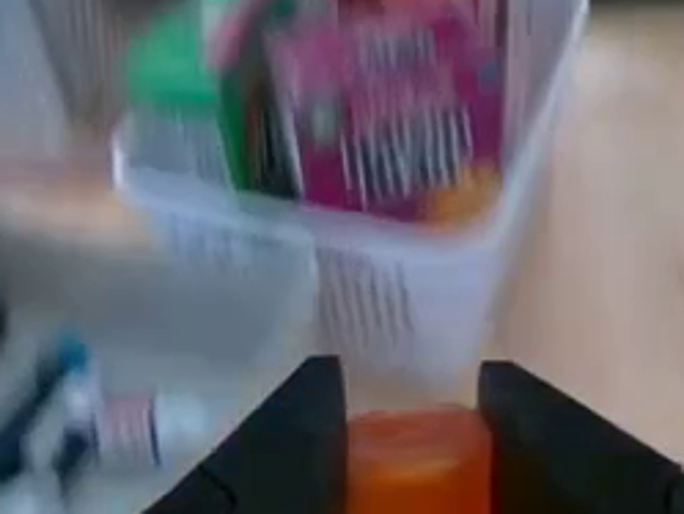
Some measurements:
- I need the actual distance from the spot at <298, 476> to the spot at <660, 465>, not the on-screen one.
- 3.1 cm
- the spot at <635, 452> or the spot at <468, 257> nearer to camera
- the spot at <635, 452>
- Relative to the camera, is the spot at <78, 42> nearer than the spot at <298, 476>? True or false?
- false
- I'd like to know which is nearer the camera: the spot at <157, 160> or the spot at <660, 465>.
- the spot at <660, 465>
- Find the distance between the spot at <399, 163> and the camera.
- 30.9 cm
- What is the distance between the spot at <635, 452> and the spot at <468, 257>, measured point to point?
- 21.6 cm
